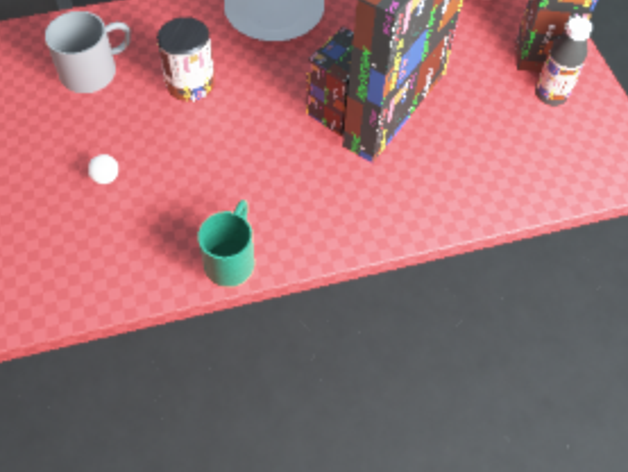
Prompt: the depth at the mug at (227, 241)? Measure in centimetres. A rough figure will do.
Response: Around 106 cm.

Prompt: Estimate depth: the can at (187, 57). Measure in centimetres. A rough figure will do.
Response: 109 cm from the camera.

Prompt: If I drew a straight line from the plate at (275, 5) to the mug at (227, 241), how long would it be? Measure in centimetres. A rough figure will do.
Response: About 44 cm apart.

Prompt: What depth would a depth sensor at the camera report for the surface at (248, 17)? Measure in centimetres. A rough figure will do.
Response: I'd estimate 126 cm.

